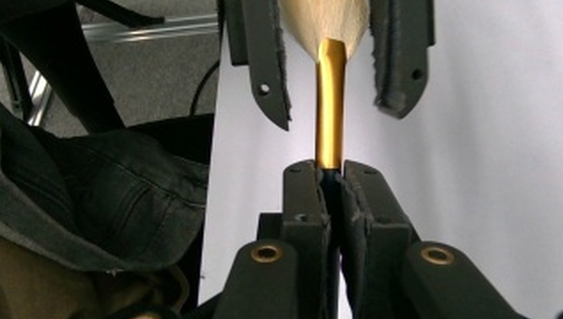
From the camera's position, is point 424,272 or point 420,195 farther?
point 420,195

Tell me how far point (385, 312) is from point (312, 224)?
2.2cm

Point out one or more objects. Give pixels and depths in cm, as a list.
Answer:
- brush (328, 64): 8.9 cm

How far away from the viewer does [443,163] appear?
8.86 inches

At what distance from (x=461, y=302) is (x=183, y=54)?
3.636 ft

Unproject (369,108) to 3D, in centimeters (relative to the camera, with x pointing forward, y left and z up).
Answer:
(25.1, -5.8, 3.3)

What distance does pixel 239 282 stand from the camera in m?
0.06

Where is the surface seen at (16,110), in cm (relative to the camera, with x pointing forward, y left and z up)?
(98.7, 67.1, 12.4)

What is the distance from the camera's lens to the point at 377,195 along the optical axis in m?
0.08

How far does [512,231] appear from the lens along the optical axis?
0.20 meters

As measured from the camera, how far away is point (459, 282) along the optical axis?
59mm

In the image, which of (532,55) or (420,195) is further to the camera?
(532,55)

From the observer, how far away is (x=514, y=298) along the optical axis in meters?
0.19

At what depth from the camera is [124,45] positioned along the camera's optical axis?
1.13 metres

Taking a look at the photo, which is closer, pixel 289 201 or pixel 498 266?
pixel 289 201

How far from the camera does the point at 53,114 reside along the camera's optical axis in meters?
1.02

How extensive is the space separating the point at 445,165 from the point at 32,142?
0.29 meters

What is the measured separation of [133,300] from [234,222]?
5.64 inches
